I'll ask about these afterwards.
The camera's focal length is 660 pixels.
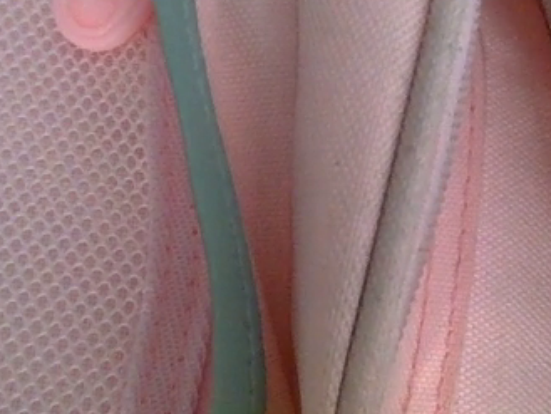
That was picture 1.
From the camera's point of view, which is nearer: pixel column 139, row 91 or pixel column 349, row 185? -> pixel column 349, row 185
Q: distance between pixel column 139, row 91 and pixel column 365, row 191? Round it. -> 4 centimetres
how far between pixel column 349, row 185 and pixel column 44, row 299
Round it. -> 5 centimetres
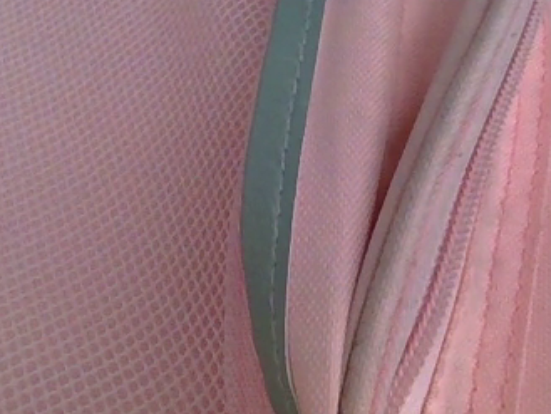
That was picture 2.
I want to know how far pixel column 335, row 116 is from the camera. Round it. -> 11 centimetres
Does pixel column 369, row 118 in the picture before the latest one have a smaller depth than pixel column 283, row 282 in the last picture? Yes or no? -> yes
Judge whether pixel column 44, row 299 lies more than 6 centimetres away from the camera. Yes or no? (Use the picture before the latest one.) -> yes
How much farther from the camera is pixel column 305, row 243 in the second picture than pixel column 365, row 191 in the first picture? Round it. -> 3 centimetres
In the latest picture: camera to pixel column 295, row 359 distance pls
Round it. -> 9 centimetres
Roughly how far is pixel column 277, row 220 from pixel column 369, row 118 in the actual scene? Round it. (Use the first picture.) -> 2 centimetres
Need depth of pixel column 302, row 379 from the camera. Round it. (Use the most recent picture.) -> 9 centimetres
